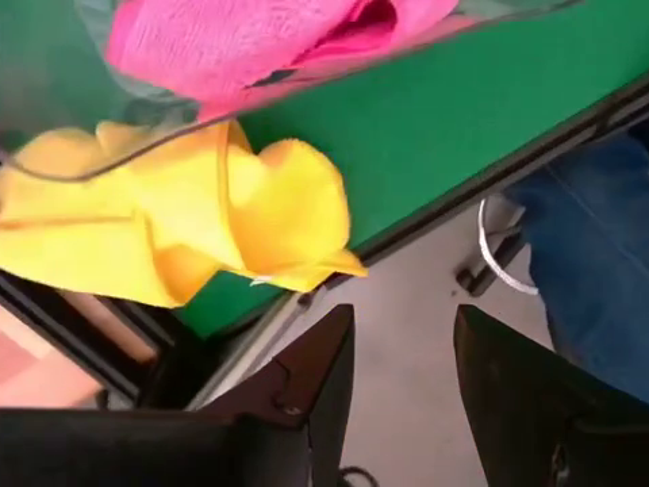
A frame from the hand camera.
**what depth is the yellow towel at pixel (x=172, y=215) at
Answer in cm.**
22.6 centimetres.

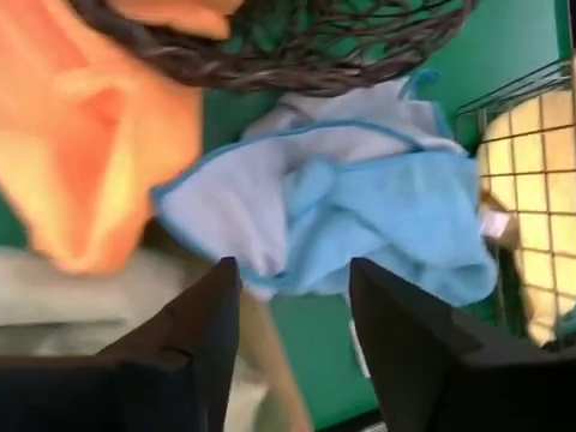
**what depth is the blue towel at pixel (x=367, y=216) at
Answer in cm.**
28.7 centimetres.

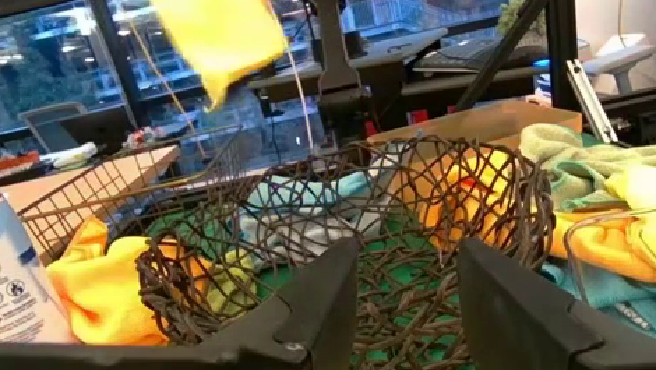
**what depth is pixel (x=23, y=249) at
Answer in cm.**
35.0 centimetres.

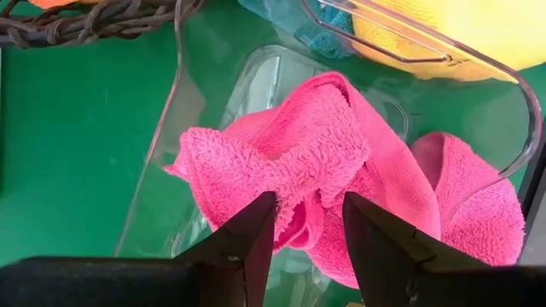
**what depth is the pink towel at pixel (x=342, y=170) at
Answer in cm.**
12.2 centimetres.

